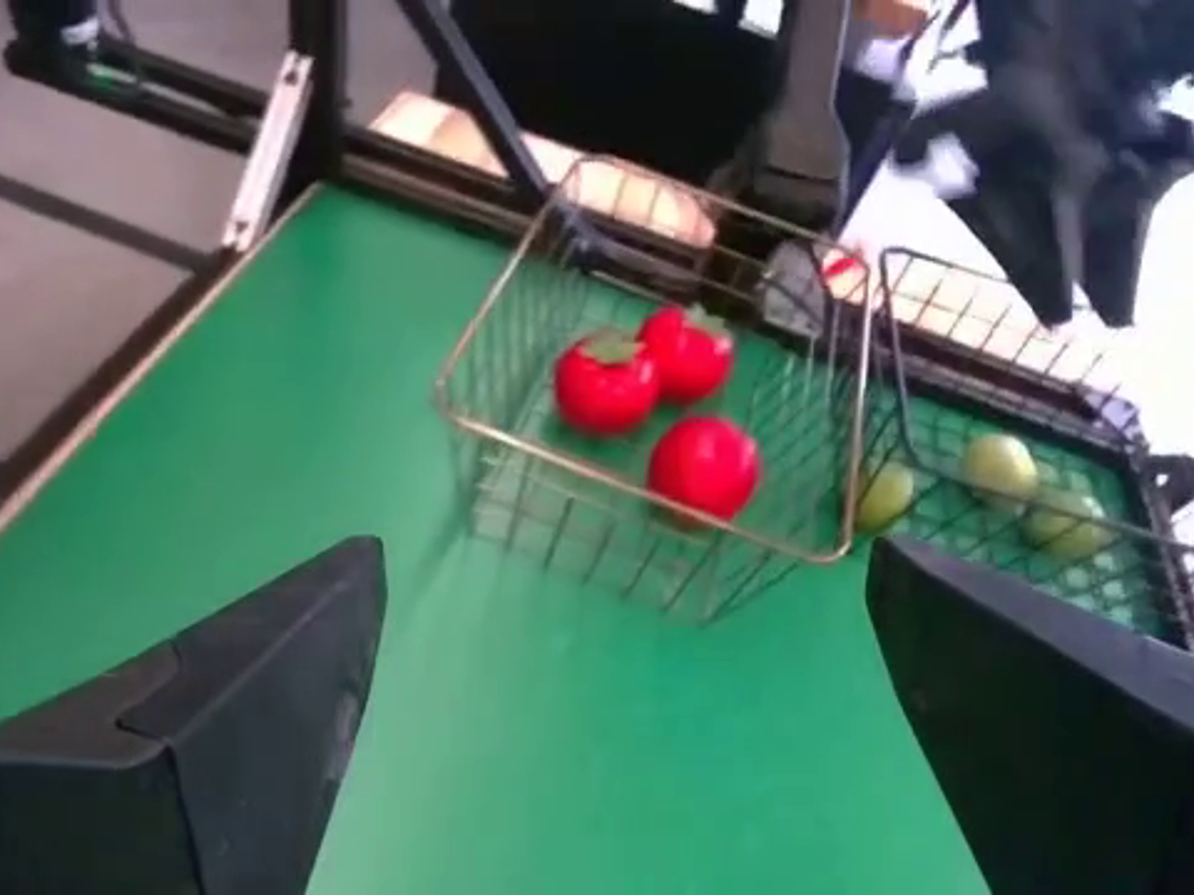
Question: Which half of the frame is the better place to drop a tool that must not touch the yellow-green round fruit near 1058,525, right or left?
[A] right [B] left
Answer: [B] left

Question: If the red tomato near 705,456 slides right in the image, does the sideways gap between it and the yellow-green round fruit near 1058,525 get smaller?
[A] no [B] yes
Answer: [B] yes

